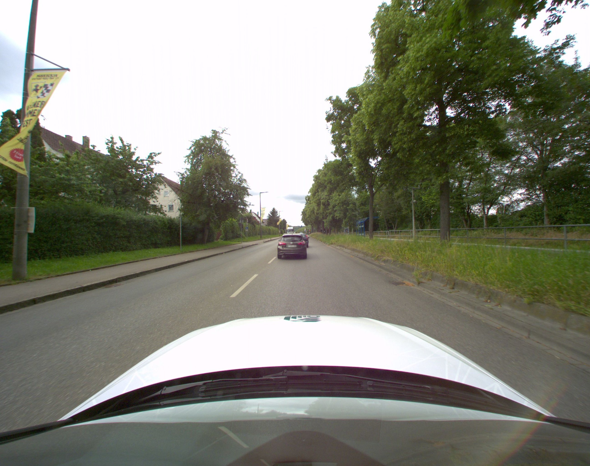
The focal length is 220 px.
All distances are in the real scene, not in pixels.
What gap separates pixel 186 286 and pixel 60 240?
1033 cm

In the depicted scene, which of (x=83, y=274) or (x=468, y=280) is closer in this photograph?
(x=468, y=280)

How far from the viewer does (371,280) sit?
23.0ft

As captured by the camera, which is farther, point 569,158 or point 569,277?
point 569,158

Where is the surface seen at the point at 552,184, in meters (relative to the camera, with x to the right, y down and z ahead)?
(20.56, -3.80, 17.94)

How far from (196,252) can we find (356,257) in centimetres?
1273

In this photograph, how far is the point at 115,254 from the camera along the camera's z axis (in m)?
13.5

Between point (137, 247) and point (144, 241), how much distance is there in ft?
2.62

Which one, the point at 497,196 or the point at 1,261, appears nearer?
the point at 1,261

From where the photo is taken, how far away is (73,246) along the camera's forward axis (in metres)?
12.4

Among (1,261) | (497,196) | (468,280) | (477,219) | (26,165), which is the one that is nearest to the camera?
(468,280)

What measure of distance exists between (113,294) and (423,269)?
9080 millimetres

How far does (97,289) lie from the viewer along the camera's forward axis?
702 cm

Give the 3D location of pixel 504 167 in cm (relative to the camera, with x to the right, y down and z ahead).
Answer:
(2064, -642, 2223)

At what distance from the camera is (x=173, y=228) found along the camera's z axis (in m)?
21.1

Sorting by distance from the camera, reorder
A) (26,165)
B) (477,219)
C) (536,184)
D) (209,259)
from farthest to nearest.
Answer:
(477,219) → (536,184) → (209,259) → (26,165)

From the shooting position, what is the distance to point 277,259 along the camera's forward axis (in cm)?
1287

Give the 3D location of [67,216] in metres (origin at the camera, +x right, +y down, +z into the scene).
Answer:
(-12.40, -0.83, 11.80)

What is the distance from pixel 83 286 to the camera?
6.77 m

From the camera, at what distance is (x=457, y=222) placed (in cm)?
2878

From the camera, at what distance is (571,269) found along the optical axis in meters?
3.41

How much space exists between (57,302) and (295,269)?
7026 mm

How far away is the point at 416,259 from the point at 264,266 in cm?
627
